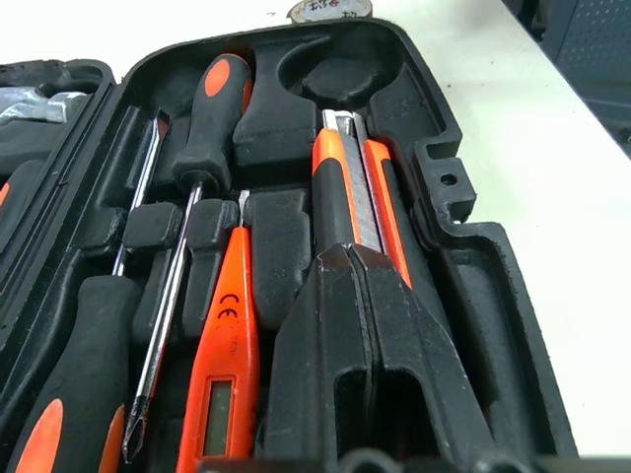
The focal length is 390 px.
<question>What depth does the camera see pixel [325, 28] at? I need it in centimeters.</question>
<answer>19.4 cm</answer>
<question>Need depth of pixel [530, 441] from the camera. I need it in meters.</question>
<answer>0.082 m</answer>
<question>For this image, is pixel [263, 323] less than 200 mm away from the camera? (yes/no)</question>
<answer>yes</answer>
